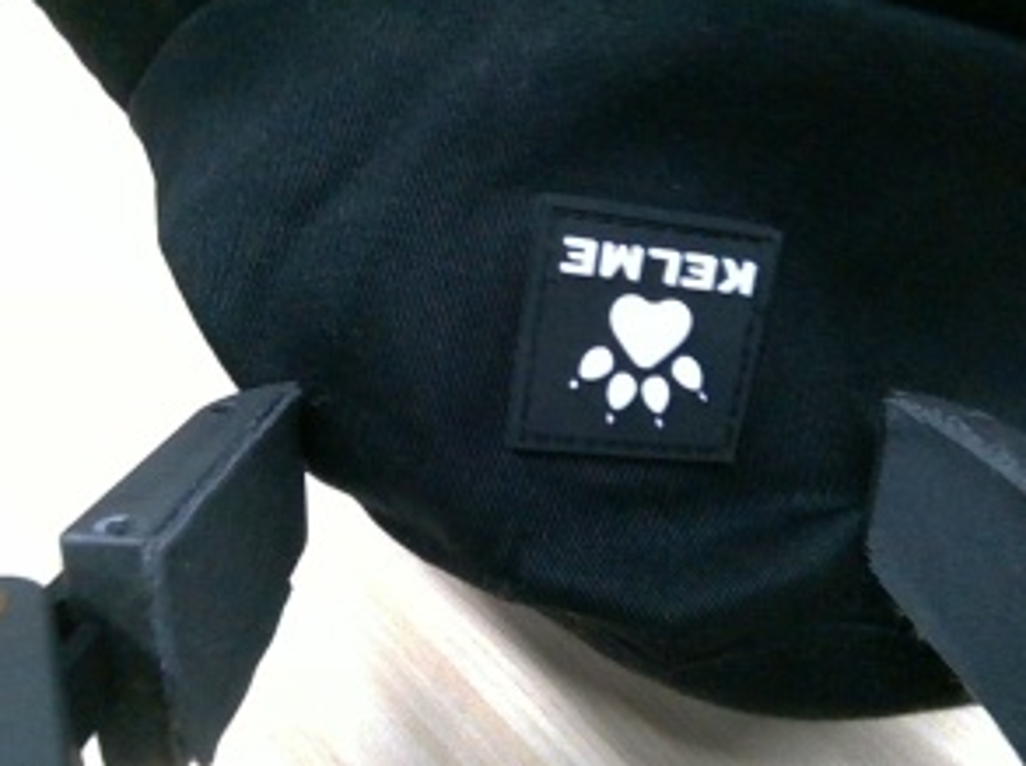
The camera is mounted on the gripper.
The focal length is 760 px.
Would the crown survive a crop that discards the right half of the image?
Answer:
no
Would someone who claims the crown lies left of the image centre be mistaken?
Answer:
yes
